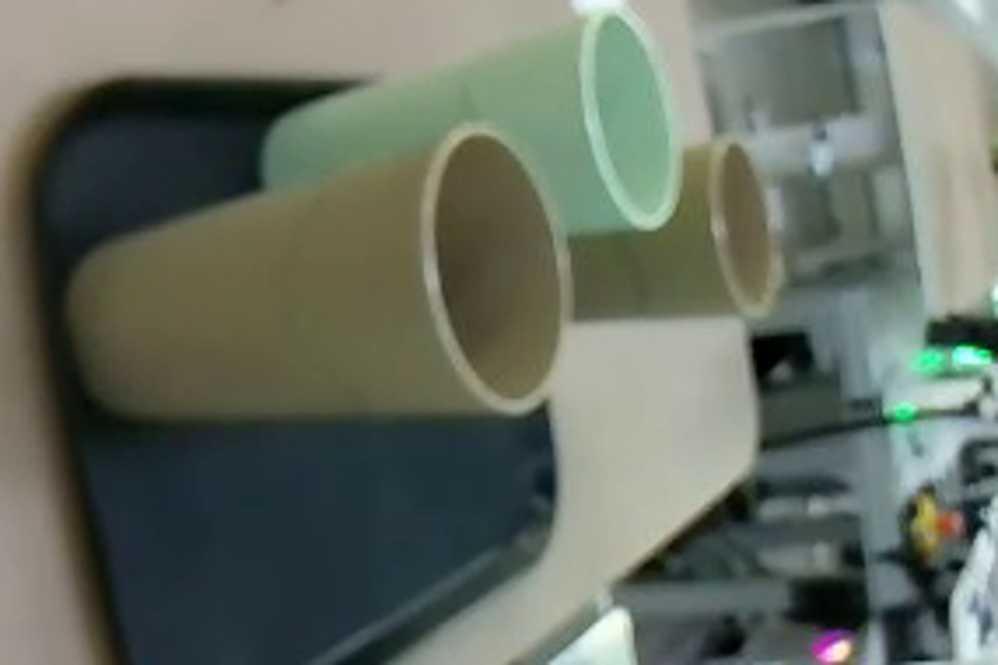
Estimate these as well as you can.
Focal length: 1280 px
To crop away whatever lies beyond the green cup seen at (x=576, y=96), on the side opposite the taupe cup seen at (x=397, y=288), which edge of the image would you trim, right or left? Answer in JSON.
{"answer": "right"}
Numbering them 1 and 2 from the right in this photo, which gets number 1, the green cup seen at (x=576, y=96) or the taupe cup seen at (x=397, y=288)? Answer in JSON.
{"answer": "the green cup"}
